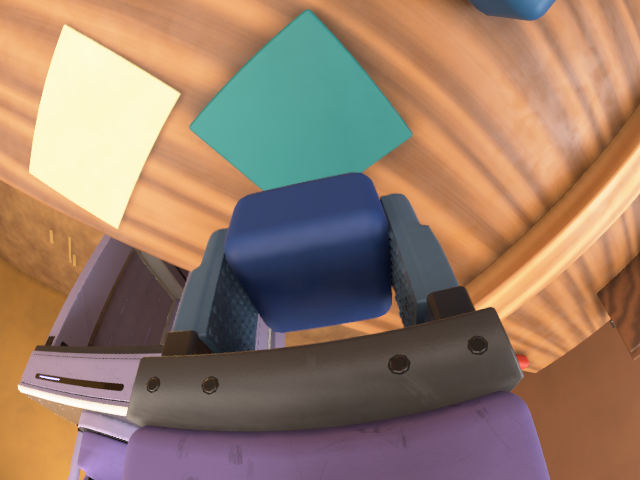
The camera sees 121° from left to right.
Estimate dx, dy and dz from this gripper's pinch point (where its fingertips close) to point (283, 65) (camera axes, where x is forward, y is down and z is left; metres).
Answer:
(0.058, -0.125, 0.023)

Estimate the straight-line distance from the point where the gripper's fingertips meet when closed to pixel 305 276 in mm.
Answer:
26

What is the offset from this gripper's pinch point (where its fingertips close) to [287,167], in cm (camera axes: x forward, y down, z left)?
(11.3, -6.2, 2.4)

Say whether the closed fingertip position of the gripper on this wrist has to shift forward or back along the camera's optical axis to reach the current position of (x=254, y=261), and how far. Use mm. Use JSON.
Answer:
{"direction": "back", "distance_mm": 29}

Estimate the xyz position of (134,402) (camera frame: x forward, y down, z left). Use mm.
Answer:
(61, 42, 48)

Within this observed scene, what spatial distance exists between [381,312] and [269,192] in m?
0.07

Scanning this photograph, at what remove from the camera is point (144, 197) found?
273mm

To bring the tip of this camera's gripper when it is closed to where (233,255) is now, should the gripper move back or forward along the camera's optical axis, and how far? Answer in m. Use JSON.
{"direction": "back", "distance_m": 0.029}

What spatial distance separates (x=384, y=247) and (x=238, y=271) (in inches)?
2.07

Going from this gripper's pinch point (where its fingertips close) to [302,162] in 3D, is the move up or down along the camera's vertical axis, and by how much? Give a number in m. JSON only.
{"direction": "up", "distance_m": 0.066}

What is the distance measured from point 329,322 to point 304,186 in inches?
2.32

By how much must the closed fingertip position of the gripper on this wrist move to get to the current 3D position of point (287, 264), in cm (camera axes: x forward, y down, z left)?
(-2.7, 0.6, 0.8)

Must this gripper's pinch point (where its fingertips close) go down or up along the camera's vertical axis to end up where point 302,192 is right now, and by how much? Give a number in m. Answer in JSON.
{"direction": "up", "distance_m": 0.020}

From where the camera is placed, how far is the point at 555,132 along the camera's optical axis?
0.24 metres

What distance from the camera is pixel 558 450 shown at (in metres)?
1.15

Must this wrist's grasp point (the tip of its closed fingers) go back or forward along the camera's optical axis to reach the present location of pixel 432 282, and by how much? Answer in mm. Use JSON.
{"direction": "back", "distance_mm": 52}

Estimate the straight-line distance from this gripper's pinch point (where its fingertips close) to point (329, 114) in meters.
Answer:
0.13

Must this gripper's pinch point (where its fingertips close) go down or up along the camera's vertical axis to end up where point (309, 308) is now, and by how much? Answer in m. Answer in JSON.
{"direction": "down", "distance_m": 0.026}

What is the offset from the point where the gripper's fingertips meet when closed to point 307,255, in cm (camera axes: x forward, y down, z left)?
(-3.0, 0.3, 0.1)

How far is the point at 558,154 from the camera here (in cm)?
25.7
